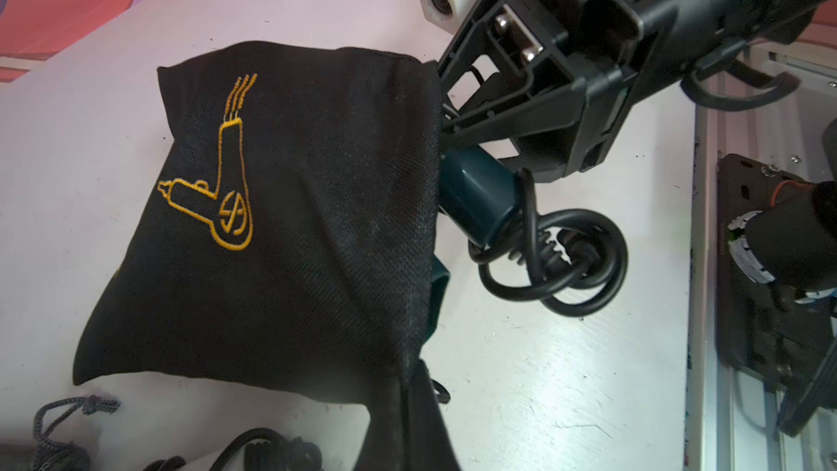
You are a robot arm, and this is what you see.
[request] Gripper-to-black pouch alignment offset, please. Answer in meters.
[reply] 0.036 meters left, then 0.031 meters up
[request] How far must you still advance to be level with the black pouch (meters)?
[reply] approx. 0.045 meters
